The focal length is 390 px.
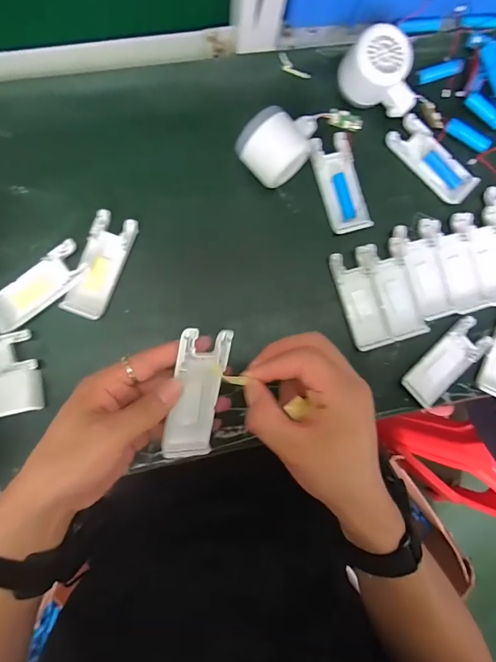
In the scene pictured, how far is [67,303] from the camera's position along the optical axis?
38.4 centimetres

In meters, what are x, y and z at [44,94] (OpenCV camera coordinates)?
(-0.212, -0.247, 0.411)

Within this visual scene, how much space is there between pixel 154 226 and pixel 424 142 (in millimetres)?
307

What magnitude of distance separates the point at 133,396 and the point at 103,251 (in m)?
0.174

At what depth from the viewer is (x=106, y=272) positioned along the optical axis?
392mm

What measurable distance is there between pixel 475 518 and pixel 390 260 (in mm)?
1286

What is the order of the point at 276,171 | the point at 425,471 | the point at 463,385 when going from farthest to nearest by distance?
the point at 425,471
the point at 463,385
the point at 276,171

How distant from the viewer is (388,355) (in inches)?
16.52

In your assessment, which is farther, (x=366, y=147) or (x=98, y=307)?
(x=366, y=147)

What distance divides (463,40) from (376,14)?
11.6cm

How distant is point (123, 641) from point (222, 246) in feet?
1.215

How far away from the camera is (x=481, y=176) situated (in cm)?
44.6

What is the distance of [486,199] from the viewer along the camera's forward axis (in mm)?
437

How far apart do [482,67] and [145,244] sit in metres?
0.415

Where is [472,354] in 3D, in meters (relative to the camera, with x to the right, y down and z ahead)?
(0.242, 0.026, 0.424)

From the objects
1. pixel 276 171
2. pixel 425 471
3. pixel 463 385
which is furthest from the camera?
pixel 425 471

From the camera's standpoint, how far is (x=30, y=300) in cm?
38.5

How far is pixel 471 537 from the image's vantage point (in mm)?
1304

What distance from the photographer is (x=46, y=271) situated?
1.263ft

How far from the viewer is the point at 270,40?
401mm

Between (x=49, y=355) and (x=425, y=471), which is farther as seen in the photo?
(x=425, y=471)

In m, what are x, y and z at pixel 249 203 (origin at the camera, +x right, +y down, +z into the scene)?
(0.002, -0.137, 0.423)
